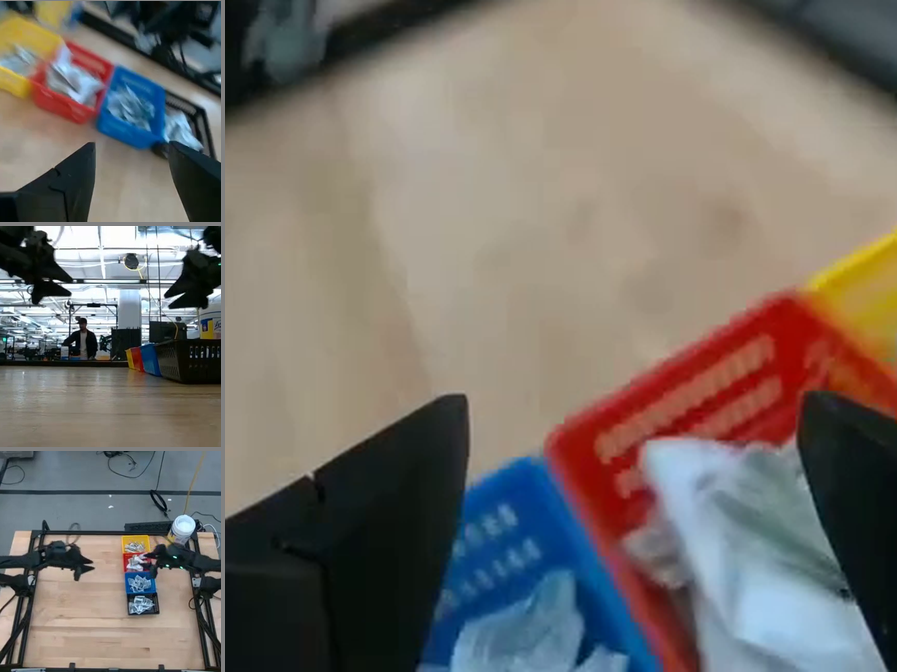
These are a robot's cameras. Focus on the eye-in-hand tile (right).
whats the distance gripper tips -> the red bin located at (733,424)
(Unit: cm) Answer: My estimate: 17.1 centimetres.
